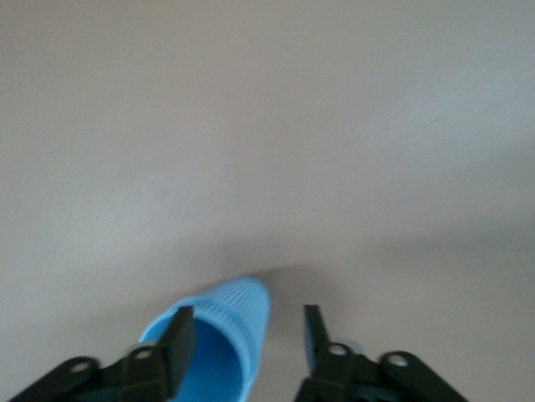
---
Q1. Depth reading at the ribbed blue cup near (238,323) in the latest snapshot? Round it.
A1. Roughly 9 inches.

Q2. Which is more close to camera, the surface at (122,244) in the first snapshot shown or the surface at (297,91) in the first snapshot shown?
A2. The surface at (297,91) in the first snapshot shown.

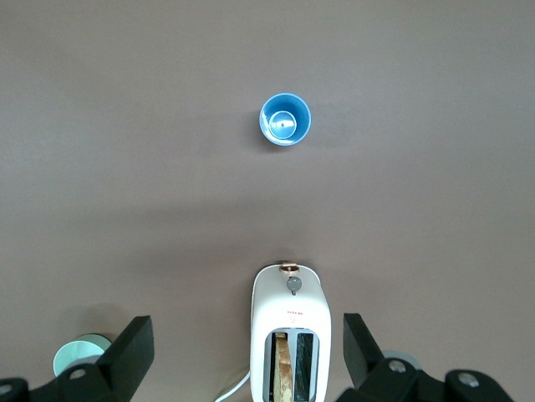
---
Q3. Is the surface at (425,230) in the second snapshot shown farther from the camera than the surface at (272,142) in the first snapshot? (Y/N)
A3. Y.

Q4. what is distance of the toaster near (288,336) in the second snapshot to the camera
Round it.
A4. Roughly 21 inches.

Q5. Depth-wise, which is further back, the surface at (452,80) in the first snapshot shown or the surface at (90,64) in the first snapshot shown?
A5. The surface at (90,64) in the first snapshot shown.

